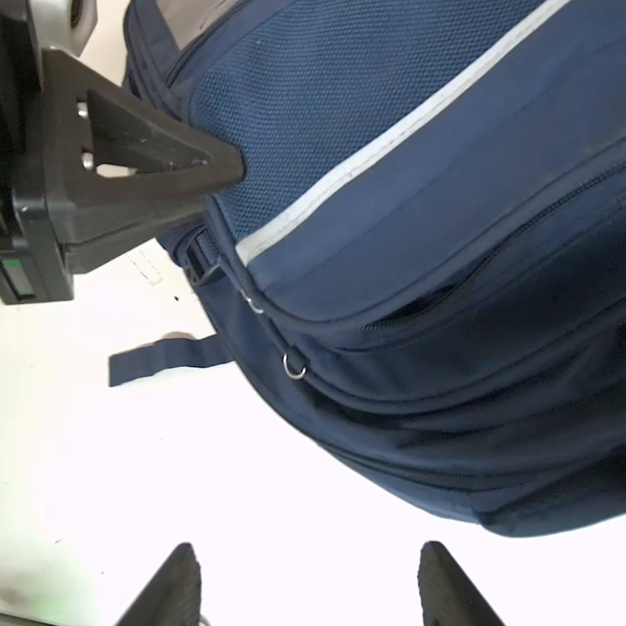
Estimate the left/right move needed to align the gripper with the zip at x=385, y=325. I need it in cm.
right: 3.4
what sideways move puts the gripper in line with the bag at x=527, y=254 in cm?
right: 8.4
how much further does the gripper need to advance to be level with the bag at x=527, y=254
I need it in cm.
8.9
From the tips of the fingers, how far forward along the approach axis is the zip at x=385, y=325 in cm?
9.5
